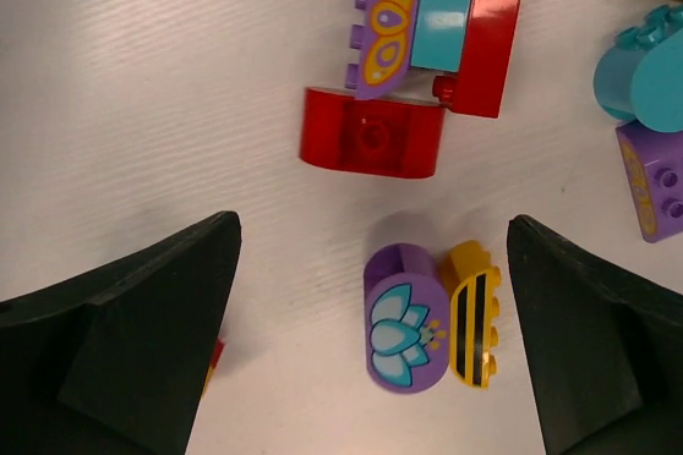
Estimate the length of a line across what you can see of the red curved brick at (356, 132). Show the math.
Actual size: about 5.9 cm
Edge pixels: (302, 126), (438, 143)
Size in pixels = sqrt((438 - 302)^2 + (143 - 126)^2) = 137 px
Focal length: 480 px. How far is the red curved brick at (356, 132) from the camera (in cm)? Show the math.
Depth = focal length * actual size / size in pixels = 480 * 5.9 / 137 = 20.7 cm
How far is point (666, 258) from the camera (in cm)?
24.9
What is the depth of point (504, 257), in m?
0.24
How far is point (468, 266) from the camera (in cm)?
21.9
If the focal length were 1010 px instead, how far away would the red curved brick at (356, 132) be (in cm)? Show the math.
Depth = focal length * actual size / size in pixels = 1010 * 5.9 / 137 = 43.5 cm
